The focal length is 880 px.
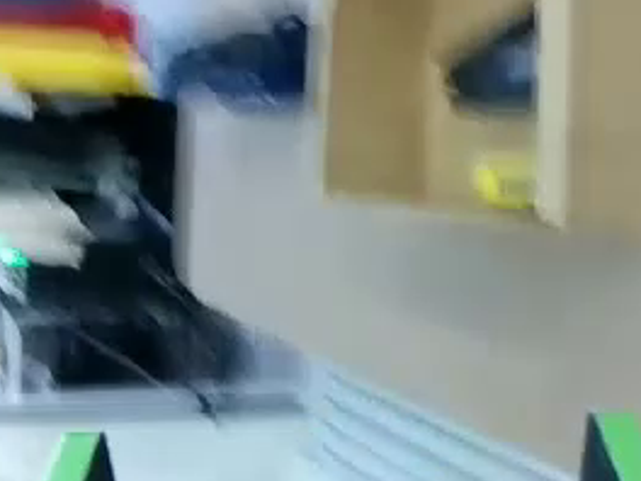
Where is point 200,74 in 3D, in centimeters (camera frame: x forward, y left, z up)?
(77.8, 10.9, 14.9)

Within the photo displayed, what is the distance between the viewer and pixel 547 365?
0.527m

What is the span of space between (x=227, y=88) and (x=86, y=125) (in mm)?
1282

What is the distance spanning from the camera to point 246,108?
0.903 m

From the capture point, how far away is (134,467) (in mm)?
1158

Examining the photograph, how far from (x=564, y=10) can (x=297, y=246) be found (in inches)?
17.71

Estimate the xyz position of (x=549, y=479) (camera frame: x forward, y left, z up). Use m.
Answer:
(0.700, -0.190, -0.201)

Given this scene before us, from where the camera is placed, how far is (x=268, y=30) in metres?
0.722

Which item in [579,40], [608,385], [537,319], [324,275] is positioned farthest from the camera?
[324,275]

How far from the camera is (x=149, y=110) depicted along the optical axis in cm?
201.4

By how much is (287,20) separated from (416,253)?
0.230 metres

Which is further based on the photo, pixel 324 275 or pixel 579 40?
pixel 324 275

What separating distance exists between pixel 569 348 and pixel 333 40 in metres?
0.263

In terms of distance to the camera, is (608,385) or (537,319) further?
(537,319)

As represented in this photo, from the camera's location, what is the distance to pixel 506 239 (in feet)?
1.853

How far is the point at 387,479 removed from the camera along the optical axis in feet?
3.000

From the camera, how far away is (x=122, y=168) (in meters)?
2.016

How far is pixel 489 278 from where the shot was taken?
0.577m

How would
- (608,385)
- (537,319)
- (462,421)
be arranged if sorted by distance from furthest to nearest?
(462,421) > (537,319) > (608,385)

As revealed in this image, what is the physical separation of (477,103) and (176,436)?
0.838m

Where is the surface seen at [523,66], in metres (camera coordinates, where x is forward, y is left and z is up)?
(0.515, -0.123, 0.104)

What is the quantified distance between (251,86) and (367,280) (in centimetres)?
19.5

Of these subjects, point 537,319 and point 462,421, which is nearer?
point 537,319
